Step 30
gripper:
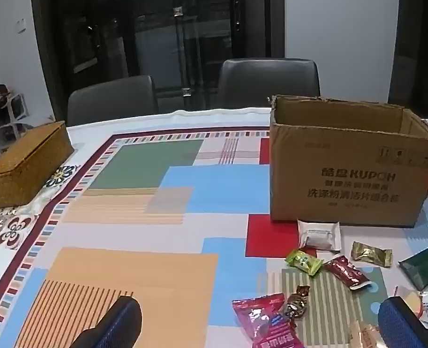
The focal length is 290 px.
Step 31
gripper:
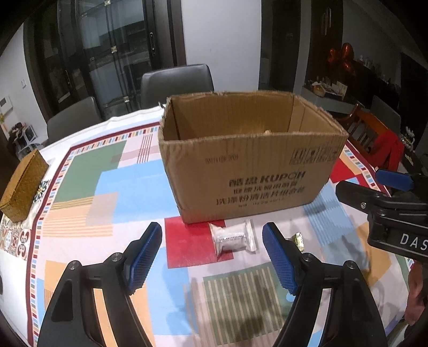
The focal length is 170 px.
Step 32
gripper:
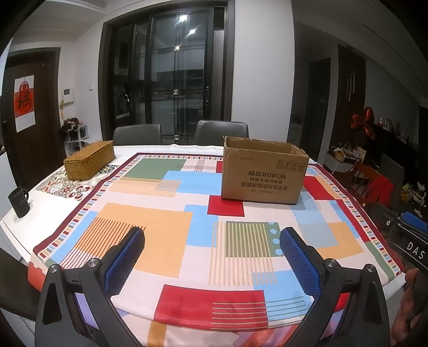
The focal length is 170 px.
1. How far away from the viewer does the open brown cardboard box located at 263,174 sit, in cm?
41.5 centimeters.
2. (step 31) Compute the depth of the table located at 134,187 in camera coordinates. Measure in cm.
30.9 centimeters.
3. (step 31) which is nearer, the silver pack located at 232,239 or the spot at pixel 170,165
The spot at pixel 170,165.
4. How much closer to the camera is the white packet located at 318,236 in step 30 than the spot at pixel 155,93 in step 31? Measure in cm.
37.3 centimeters.
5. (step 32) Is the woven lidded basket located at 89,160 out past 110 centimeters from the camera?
Nope.
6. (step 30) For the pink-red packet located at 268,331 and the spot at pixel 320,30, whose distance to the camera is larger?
The spot at pixel 320,30.
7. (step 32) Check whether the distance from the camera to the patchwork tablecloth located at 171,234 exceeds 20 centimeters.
Yep.
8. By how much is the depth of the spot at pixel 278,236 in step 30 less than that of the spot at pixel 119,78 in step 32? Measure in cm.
119.4 centimeters.
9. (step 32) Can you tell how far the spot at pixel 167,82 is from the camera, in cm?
146.0 centimeters.
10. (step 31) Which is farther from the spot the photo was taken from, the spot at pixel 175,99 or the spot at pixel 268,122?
The spot at pixel 268,122.
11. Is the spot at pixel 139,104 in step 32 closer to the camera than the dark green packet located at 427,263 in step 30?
Nope.
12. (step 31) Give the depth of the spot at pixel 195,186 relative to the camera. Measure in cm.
18.3 centimeters.
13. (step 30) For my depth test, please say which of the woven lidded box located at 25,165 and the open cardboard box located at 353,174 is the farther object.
The woven lidded box.
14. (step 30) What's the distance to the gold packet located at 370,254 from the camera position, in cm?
32.7 centimeters.
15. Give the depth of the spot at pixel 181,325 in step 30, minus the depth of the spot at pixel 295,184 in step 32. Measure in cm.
-12.4 centimeters.
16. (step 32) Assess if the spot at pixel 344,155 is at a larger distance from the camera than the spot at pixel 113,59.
Yep.
